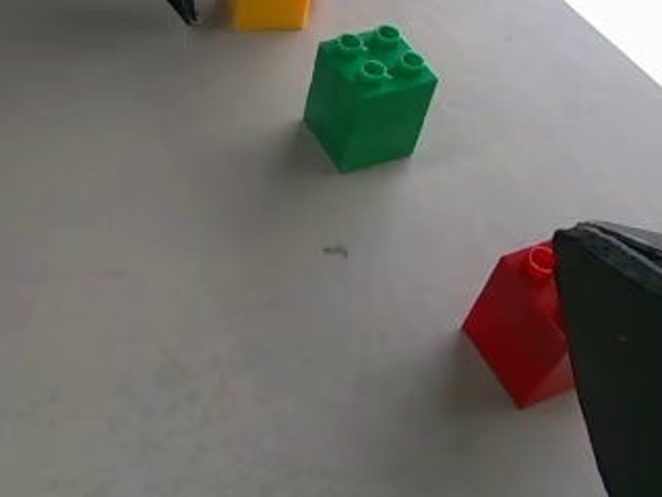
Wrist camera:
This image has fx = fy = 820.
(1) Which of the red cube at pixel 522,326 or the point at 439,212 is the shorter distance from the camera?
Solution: red cube at pixel 522,326
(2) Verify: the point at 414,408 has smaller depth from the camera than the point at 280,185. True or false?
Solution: true
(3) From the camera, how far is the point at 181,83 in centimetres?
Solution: 30.1
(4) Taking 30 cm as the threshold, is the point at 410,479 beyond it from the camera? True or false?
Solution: false
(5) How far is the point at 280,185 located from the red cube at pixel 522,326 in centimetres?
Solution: 9.2
